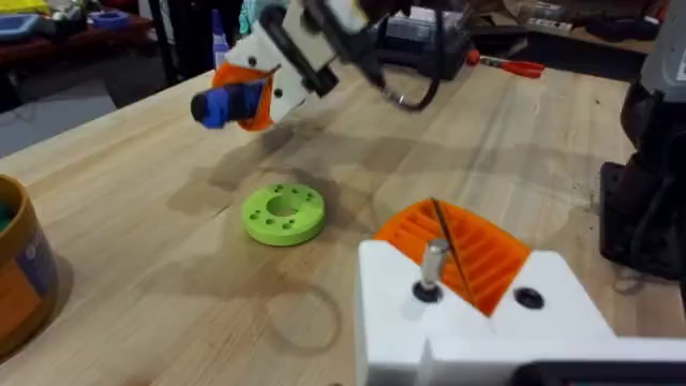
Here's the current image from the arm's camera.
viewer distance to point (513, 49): 145 centimeters
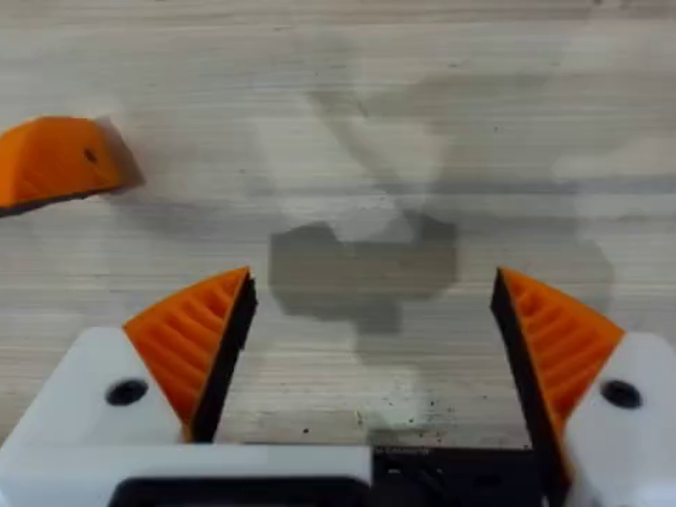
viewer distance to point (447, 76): 27 centimeters
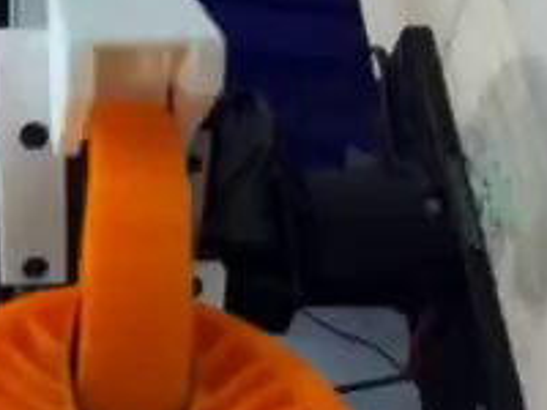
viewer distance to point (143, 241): 17 centimeters
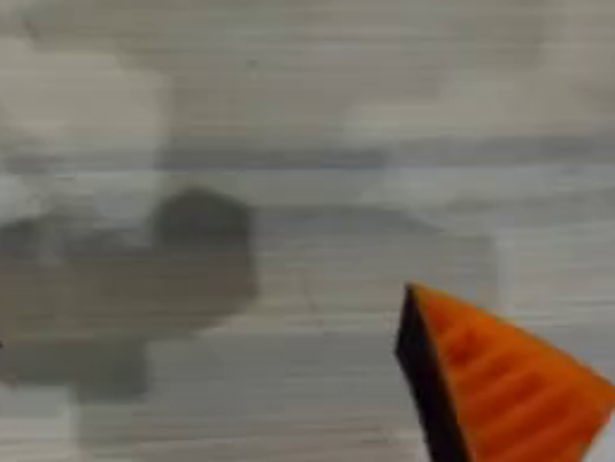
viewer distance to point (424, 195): 31 centimeters
